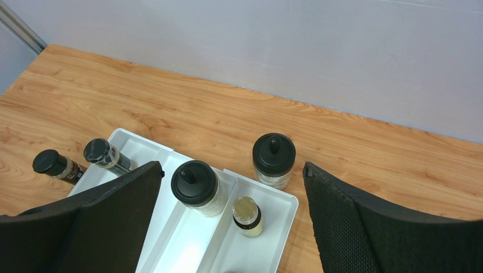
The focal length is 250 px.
(1) Where along the depth axis is the round black-capped bottle at x=274, y=160, counting from the camera in cm?
Solution: That's 34.4 cm.
(2) How far should the hand move laterally to line up with the round black-capped bottle at x=274, y=160 in cm?
Solution: Approximately 5.5 cm right.
